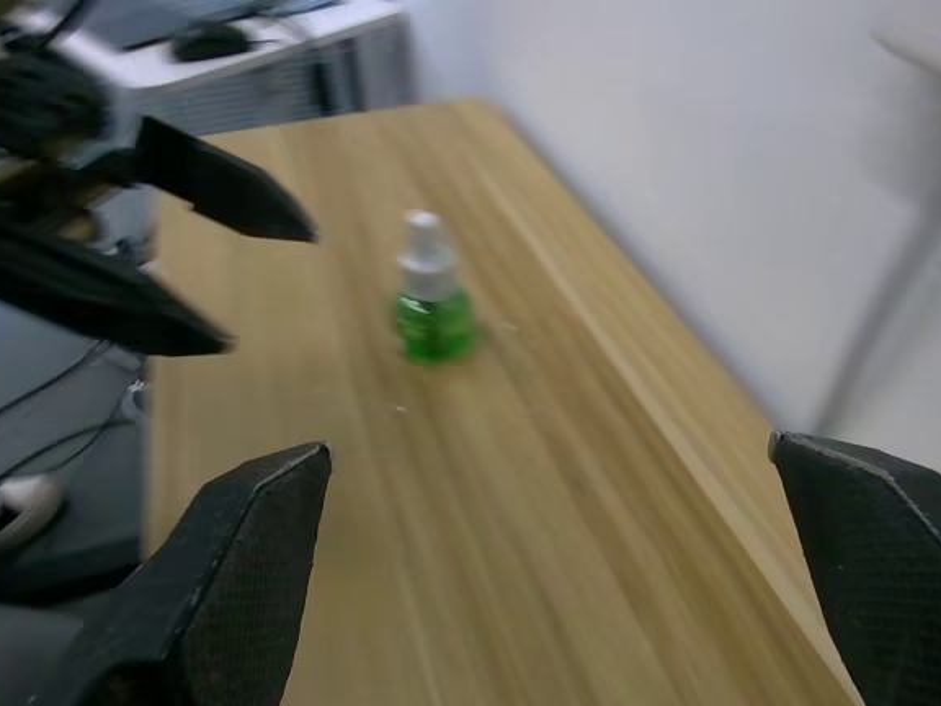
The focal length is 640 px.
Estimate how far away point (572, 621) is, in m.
0.271
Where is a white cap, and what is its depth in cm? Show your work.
Location: (427, 260)
Edges: (420, 211), (432, 301)
Apparent size = √((432 − 420)² + (301 − 211)²) = 91 px
Physical size ≈ 4.5 cm
Distance from the camera = focal length × physical size / apparent size = 640 × 4.5 / 91 = 31.6 cm
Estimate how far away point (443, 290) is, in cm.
33.3
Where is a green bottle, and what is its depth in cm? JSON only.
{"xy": [433, 309], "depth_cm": 34.2}
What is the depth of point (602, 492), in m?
0.315
